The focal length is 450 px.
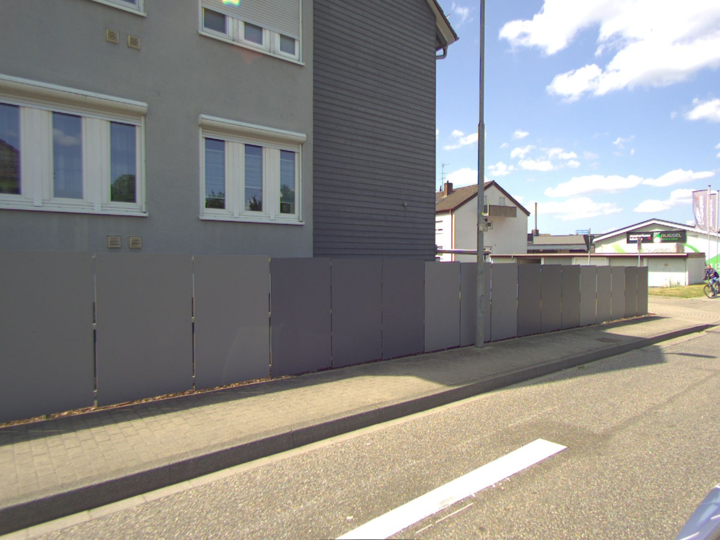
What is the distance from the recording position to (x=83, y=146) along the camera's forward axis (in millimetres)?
5868

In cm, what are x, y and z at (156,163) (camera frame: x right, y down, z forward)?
(-285, -144, 632)

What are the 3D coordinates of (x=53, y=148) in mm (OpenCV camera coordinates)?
(-3956, -1514, 5857)

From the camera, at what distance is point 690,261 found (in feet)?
105

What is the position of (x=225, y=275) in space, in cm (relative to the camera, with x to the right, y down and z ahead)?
(-150, 5, 502)

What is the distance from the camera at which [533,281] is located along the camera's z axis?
29.7ft

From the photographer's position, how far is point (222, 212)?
22.9 feet

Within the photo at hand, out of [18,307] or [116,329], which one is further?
[116,329]

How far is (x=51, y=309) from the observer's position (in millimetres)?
4014

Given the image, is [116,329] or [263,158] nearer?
[116,329]

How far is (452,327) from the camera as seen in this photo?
750 centimetres

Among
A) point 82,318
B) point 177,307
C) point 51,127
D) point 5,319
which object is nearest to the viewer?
point 5,319

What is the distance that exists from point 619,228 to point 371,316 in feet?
167

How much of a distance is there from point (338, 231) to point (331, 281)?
386cm

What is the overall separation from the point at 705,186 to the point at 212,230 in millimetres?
38421

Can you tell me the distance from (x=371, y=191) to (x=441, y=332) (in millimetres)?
4110

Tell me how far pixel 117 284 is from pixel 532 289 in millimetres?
7535

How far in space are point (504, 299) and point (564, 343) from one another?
132 cm

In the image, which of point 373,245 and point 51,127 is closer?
point 51,127

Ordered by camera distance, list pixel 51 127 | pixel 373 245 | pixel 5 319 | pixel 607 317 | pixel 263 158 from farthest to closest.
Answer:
pixel 607 317 → pixel 373 245 → pixel 263 158 → pixel 51 127 → pixel 5 319

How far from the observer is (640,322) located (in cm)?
1140

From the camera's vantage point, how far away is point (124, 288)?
4.39 m

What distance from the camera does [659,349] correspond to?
8.24m
